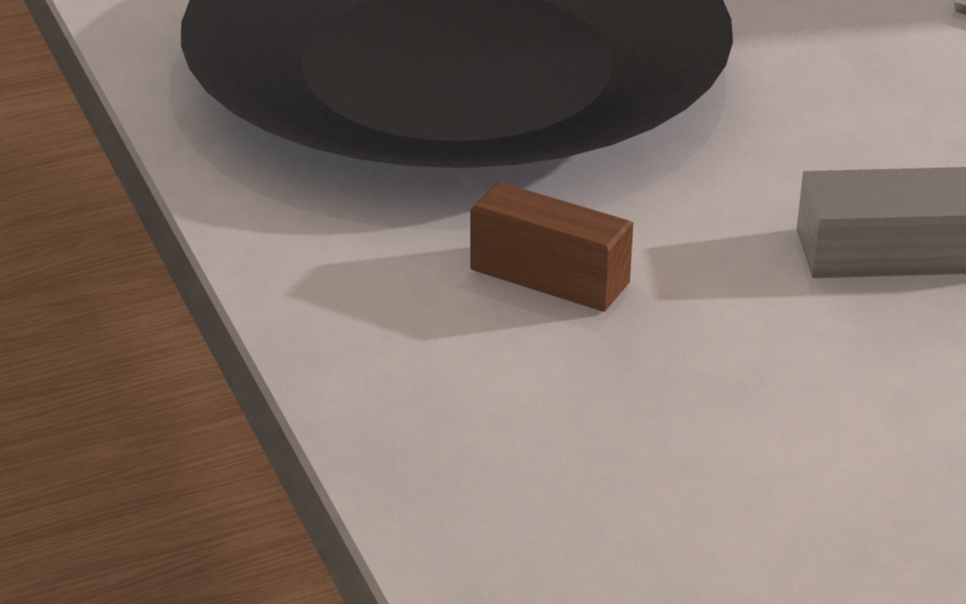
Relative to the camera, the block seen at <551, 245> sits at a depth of 672 mm.
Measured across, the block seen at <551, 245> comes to 31 mm.
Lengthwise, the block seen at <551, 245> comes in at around 55 mm.
